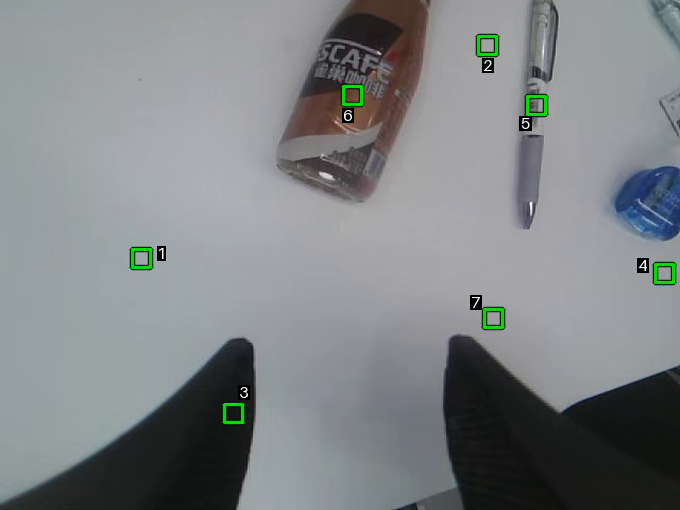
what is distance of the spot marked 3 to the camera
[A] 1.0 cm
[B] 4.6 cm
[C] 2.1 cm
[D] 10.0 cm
D
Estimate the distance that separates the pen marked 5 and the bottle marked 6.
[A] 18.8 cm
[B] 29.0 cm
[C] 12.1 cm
C
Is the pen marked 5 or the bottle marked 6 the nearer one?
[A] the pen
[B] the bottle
B
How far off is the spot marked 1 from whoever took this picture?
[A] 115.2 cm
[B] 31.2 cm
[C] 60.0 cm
B
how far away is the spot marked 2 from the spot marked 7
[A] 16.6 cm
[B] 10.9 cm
A
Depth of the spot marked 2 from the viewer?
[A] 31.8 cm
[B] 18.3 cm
A
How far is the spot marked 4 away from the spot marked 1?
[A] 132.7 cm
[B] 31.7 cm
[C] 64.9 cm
B
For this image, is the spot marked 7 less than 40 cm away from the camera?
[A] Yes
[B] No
A
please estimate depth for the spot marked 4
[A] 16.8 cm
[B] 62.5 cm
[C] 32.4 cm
C
